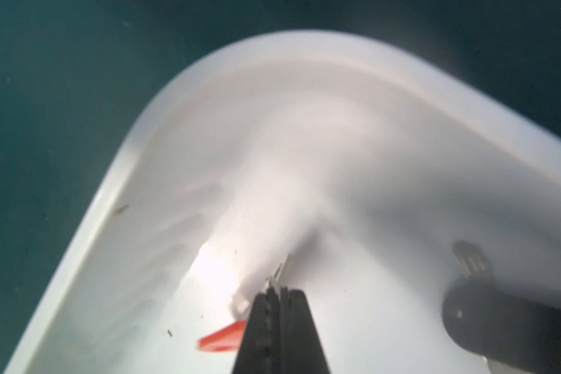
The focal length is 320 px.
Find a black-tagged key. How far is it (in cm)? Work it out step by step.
Position in the image: (540, 338)
Endpoints: (519, 368), (542, 303)
Span in pixels = √((542 - 519)² + (368 - 303)²) = 69 px
Real span ≈ 2.1 cm
Depth = focal length × real span / span in pixels = 320 × 2.1 / 69 = 9.7 cm
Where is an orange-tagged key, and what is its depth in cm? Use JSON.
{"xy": [225, 340], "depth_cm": 14.1}
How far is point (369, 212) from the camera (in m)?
0.118
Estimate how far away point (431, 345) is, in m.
0.117
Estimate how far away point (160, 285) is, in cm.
14.2
